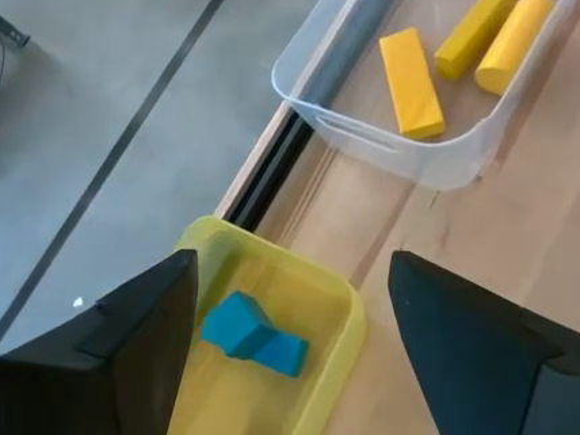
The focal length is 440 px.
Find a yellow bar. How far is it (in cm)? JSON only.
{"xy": [504, 57], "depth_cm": 27.8}
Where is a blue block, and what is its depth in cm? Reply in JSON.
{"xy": [239, 329], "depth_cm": 27.1}
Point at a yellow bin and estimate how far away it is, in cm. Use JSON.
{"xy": [239, 400], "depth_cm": 29.9}
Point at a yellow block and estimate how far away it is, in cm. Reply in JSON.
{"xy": [477, 29], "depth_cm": 30.0}
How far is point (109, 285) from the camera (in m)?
1.514
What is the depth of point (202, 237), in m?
0.305
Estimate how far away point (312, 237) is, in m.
0.324
